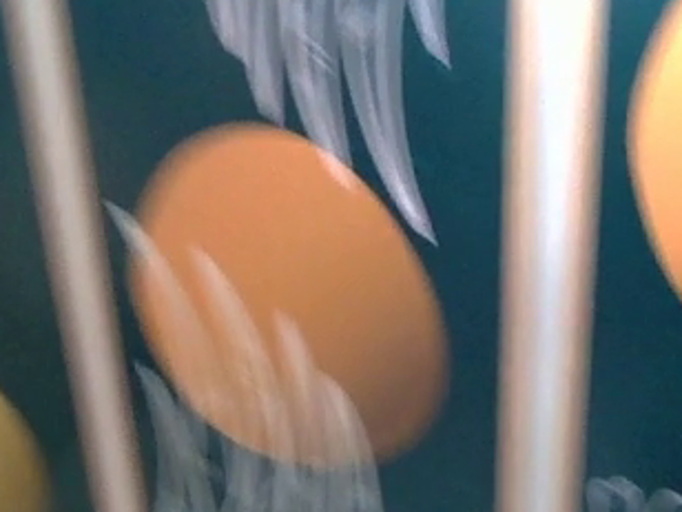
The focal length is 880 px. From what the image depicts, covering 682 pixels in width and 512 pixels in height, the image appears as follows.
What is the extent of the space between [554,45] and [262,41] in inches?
6.76

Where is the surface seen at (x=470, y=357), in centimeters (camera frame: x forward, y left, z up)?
(50.0, -7.5, -5.9)

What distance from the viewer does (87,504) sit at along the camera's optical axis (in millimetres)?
730

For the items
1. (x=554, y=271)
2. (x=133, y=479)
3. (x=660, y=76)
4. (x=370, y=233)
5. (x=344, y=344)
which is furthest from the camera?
(x=133, y=479)

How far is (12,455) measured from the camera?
2.500 ft

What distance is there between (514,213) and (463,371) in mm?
102

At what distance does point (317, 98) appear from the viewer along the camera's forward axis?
50.4 cm

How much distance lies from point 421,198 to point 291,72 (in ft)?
0.341

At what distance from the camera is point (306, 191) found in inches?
20.73

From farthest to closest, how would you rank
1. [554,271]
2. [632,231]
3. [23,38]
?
[23,38] → [554,271] → [632,231]

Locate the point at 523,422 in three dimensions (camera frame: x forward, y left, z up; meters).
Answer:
(0.494, -0.106, -0.096)

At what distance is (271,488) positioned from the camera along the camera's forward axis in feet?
2.017

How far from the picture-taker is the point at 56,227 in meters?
0.646

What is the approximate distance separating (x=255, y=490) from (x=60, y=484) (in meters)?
0.210

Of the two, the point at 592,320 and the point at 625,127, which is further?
the point at 592,320

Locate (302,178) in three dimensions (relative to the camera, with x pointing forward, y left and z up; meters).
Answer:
(0.525, 0.022, 0.045)

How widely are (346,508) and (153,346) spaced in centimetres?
17.9

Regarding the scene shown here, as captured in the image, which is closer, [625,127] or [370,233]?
[625,127]

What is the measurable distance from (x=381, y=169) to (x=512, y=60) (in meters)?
0.097

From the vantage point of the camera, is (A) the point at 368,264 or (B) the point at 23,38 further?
(B) the point at 23,38

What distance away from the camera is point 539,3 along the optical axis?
0.425 m

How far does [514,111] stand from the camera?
44.6cm

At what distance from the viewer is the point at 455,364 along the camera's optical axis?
1.664 feet
